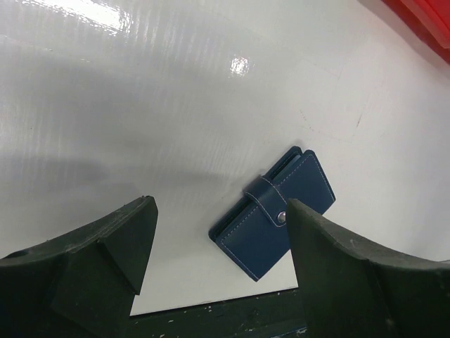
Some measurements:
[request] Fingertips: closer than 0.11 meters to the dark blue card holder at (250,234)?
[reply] Yes
